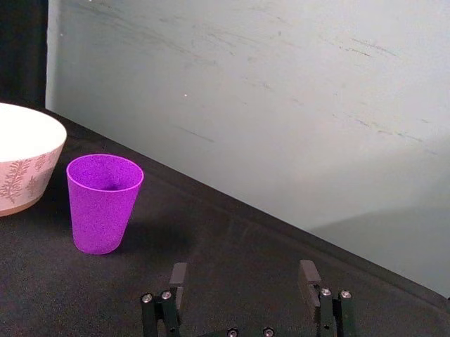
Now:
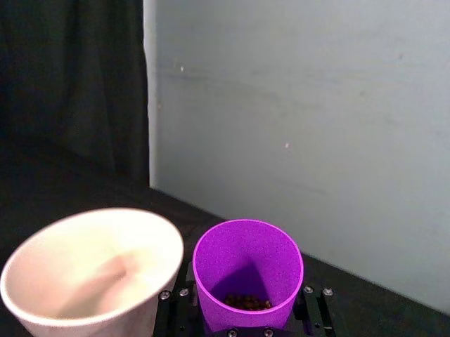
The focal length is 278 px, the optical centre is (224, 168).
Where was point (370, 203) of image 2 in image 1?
[245, 152]
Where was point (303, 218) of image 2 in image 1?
[193, 162]
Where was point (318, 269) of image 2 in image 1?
[184, 181]
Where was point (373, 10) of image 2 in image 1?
out of view
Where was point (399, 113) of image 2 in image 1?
[273, 80]
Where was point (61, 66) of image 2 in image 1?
out of view
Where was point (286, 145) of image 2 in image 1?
[185, 95]
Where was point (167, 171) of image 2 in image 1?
[66, 107]
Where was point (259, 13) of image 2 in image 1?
out of view
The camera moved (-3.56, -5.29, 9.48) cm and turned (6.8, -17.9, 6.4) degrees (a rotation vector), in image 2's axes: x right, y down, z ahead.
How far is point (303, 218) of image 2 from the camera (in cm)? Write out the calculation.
In image 1: (193, 162)
Lens distortion: small
Corrected for the turn = (193, 162) rotated by (-6.8, 17.9, -6.4) degrees = (282, 194)
Shift in y = 194 − 218 = -24 px
Pixels from centre = 194 − 168 = 26 px
Depth = (focal length × move down − pixels from centre × move ahead) / shift = (278 × (-5.29) − 26 × 9.48) / (-24) = (-1470.62 − 246.48) / (-24) = -1717.1 / (-24) = 71.5 cm
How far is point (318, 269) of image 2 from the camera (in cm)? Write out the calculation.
In image 1: (184, 181)
Lens distortion: small
Corrected for the turn = (184, 181) rotated by (-6.8, 17.9, -6.4) degrees = (275, 214)
Shift in y = 214 − 269 = -55 px
Pixels from centre = 214 − 168 = 46 px
Depth = (focal length × move down − pixels from centre × move ahead) / shift = (278 × (-5.29) − 46 × 9.48) / (-55) = (-1470.62 − 436.08) / (-55) = -1906.7 / (-55) = 34.7 cm
